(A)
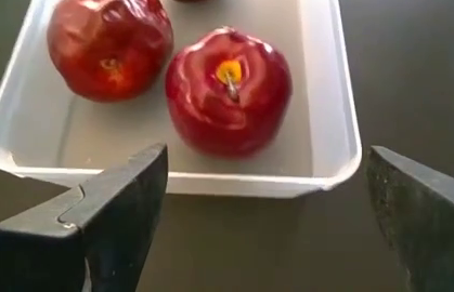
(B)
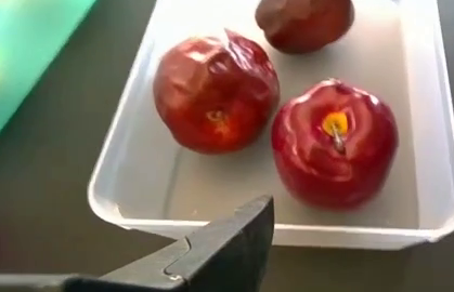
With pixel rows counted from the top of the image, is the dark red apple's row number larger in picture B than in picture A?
yes
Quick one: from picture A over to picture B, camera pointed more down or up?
up
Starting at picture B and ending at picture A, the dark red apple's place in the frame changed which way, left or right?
left
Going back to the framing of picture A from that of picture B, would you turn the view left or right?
right
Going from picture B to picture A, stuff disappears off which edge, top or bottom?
top
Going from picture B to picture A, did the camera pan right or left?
right
